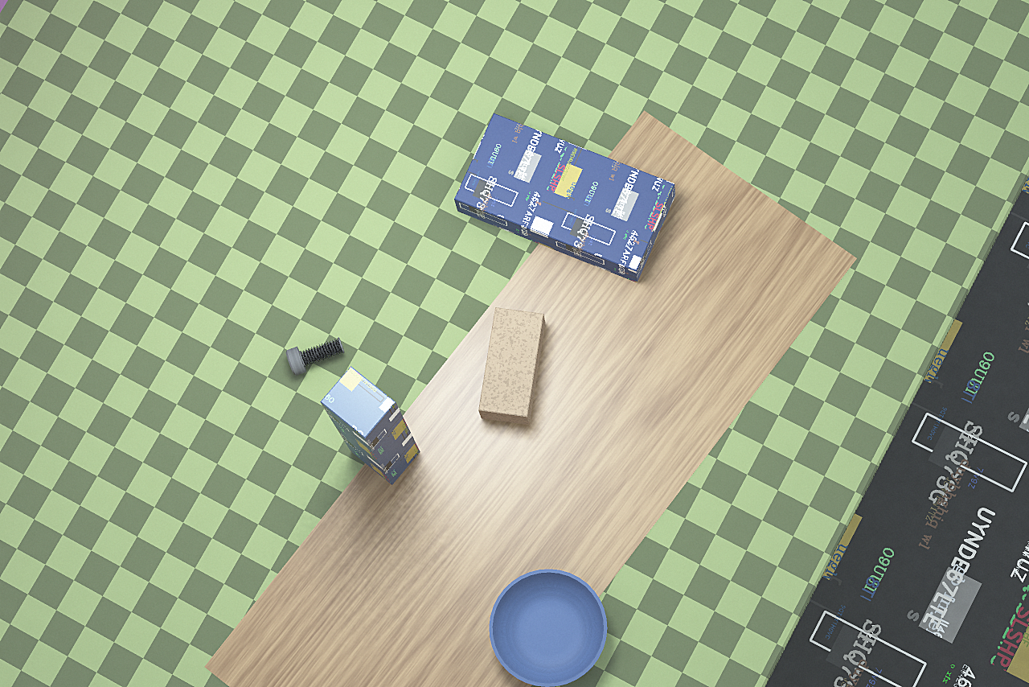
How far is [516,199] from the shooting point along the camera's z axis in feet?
7.193

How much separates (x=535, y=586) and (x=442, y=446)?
15.5cm

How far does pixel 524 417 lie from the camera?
2.149 metres

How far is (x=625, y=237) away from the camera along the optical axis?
217.6cm

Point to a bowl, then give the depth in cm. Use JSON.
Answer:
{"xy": [547, 627], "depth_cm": 212.3}

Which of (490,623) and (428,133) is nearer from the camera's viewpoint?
(490,623)

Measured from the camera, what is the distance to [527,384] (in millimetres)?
2151

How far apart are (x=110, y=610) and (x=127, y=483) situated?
11.6 cm

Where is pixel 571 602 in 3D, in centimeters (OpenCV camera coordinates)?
(5.0, 22.8, 212.6)

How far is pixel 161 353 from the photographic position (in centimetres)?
221.7

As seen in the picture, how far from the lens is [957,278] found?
7.165 feet

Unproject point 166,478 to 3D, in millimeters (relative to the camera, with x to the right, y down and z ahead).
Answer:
(-315, 122, 2186)

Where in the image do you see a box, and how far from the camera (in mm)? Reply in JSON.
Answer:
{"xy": [512, 366], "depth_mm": 2156}

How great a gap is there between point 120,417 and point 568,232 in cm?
44.1

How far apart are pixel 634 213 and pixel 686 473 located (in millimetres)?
238

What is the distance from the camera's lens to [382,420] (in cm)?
199.5

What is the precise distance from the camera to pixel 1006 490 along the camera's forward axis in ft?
9.111
